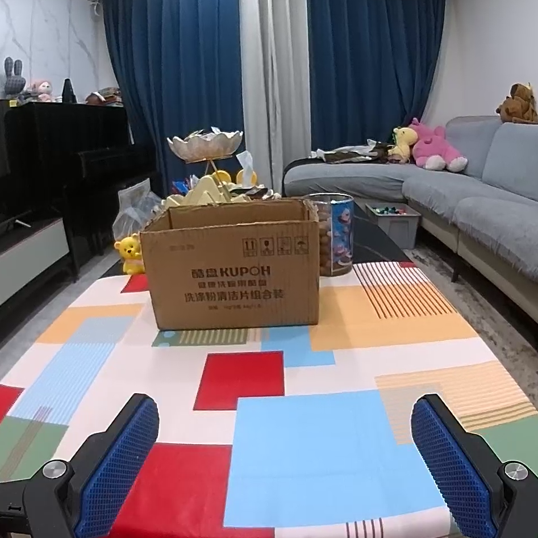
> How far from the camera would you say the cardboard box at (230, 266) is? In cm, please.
Depth: 44.3 cm.
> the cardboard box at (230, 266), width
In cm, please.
About 22.9 cm.
